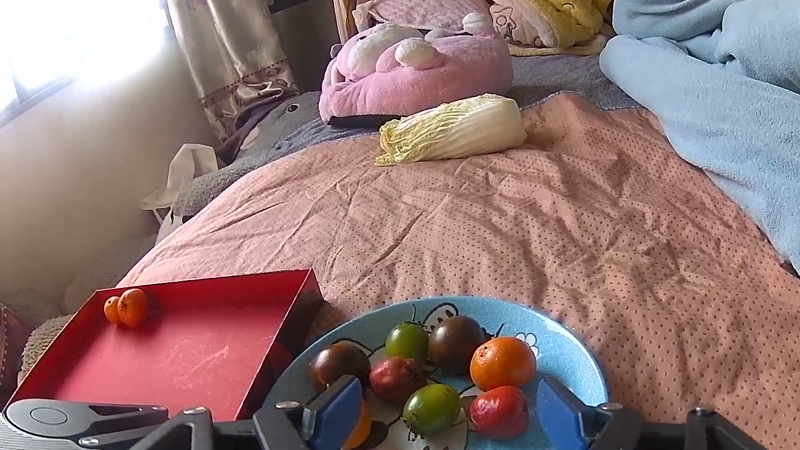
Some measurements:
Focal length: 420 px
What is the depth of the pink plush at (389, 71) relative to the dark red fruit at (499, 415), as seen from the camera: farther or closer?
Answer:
farther
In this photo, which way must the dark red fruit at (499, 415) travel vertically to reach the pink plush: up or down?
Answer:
up
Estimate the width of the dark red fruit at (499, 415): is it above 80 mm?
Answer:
no
